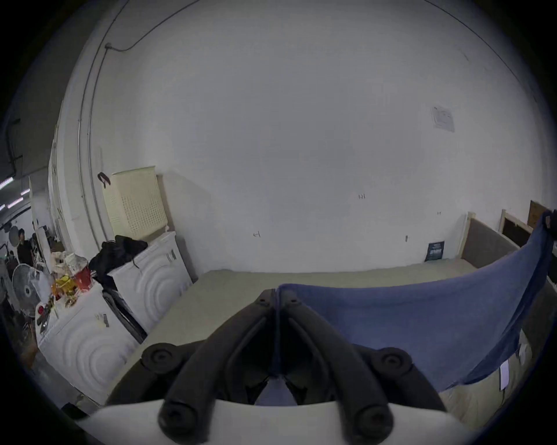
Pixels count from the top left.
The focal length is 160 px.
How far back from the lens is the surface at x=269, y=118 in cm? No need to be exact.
78cm

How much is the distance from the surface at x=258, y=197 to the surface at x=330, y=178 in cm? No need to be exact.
42cm

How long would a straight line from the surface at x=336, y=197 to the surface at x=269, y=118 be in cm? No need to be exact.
57cm

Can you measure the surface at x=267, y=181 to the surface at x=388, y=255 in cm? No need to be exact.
89cm

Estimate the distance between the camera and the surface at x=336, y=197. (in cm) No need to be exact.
87cm

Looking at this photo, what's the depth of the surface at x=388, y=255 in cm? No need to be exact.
91cm

